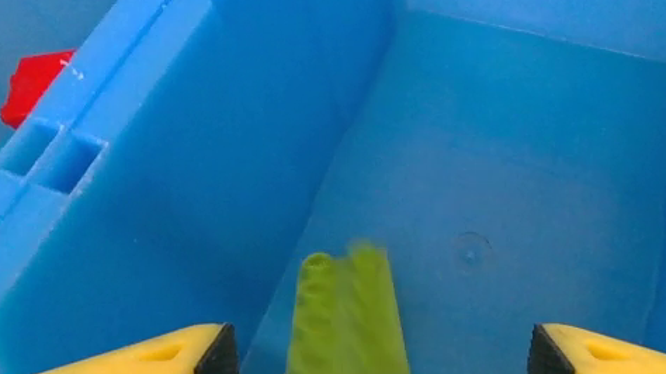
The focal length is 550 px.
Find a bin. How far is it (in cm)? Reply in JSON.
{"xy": [505, 45], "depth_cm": 25.0}
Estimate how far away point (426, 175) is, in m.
0.220
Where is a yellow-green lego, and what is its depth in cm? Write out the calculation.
Pixel: (349, 369)
Opposite edges: (291, 343), (400, 323)
Size in the image = sqrt((400 - 291)^2 + (343 - 323)^2) = 111 px
Actual size: about 3.4 cm
Distance from the camera = focal length * actual size / size in the image = 550 * 3.4 / 111 = 16.8 cm
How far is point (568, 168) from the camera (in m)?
0.216
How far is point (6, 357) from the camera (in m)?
0.095
